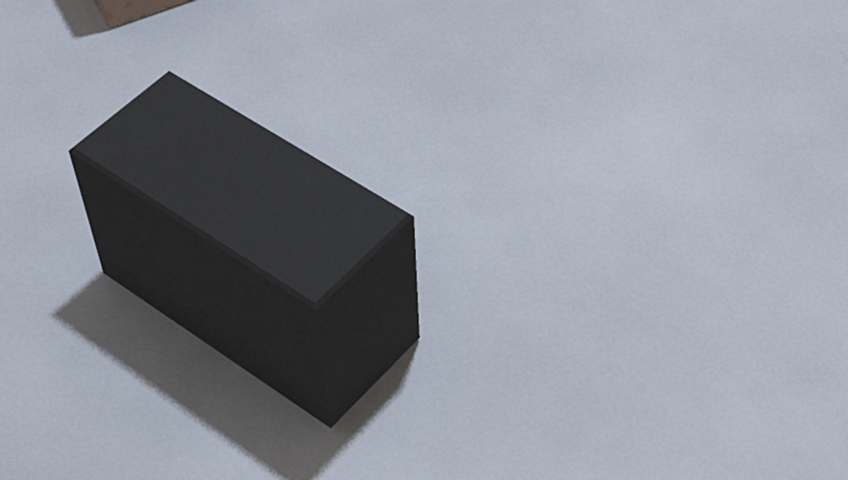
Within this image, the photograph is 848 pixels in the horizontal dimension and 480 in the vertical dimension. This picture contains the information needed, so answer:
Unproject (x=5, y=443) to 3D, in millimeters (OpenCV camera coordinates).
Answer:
(-83, 40, 321)

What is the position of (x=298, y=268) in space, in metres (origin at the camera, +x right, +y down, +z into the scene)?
(-0.023, 0.005, 0.296)

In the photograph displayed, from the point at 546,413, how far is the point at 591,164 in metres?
0.068

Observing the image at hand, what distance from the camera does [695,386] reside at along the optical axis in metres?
0.326

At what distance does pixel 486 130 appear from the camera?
0.372 metres

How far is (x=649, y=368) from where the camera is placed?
329 millimetres

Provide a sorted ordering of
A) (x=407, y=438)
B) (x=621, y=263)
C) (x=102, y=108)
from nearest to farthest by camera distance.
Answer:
1. (x=407, y=438)
2. (x=621, y=263)
3. (x=102, y=108)

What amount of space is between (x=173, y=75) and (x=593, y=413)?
0.108m

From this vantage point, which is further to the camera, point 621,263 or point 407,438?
point 621,263

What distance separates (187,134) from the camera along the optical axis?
0.319 m

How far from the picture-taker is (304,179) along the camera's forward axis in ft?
1.018

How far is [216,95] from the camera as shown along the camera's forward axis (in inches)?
15.04

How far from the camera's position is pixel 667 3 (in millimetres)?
398

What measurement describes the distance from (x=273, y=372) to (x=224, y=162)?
43mm

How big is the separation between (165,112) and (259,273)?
0.151 feet

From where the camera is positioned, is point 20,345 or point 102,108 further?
point 102,108

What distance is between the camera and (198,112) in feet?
1.058

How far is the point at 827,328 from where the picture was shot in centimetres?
33.4

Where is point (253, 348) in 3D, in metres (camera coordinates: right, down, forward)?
(-0.034, 0.021, 0.320)

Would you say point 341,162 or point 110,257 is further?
point 341,162

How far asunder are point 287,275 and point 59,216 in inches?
3.36

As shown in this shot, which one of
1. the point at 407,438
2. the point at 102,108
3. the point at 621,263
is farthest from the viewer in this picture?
the point at 102,108
